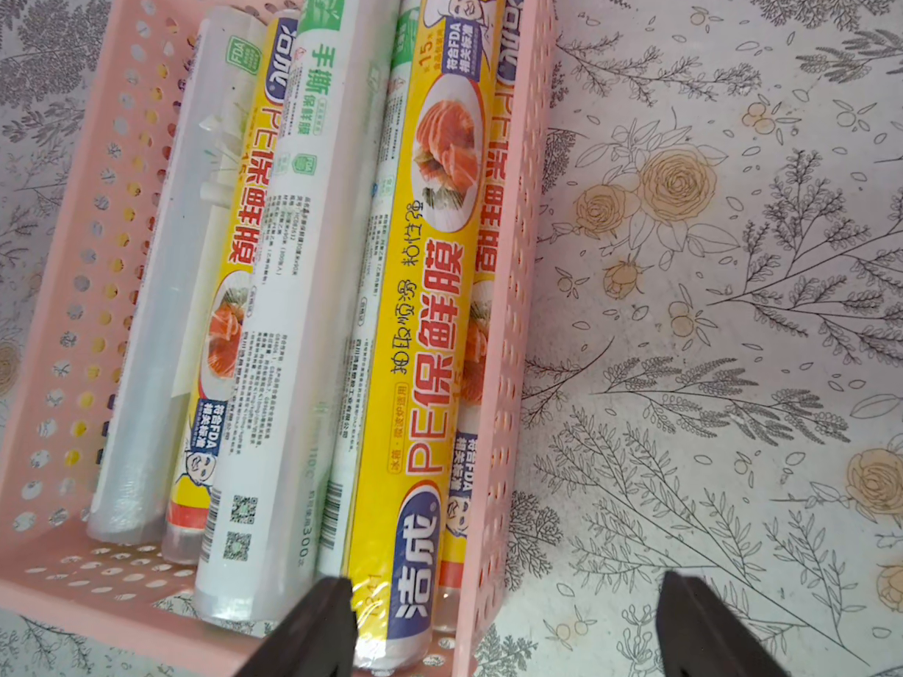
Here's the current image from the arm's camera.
To be level with the pink basket seen at [87, 586], the gripper must still advance ten centimetres.
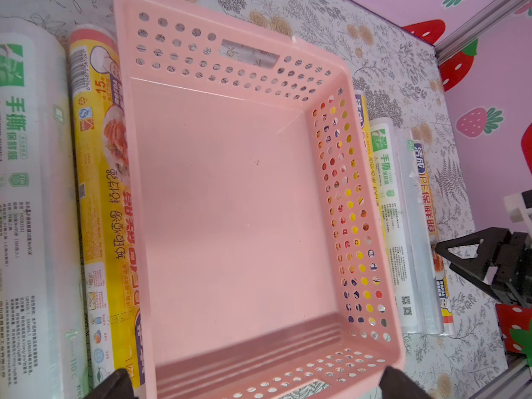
To be level with the white plastic wrap roll seen at [44, 385], the gripper must still advance four centimetres.
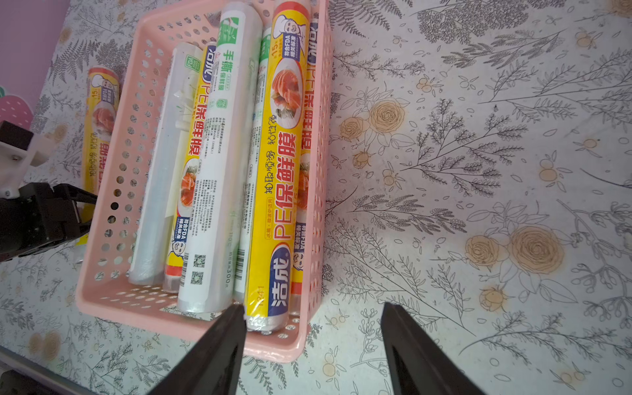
To be level with the pink basket seen at [117, 301], the gripper must still advance ten centimetres.
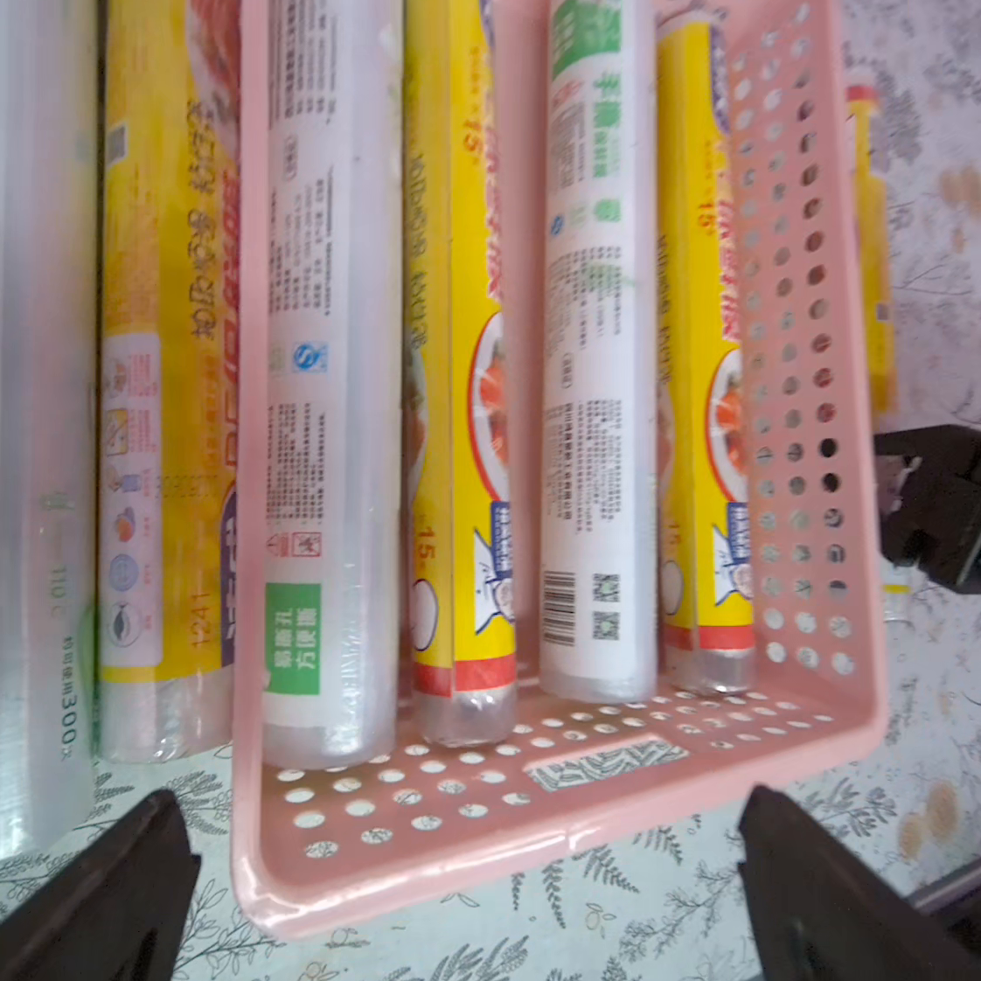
To be level with the pink basket seen at [351, 843], the gripper must still advance four centimetres.
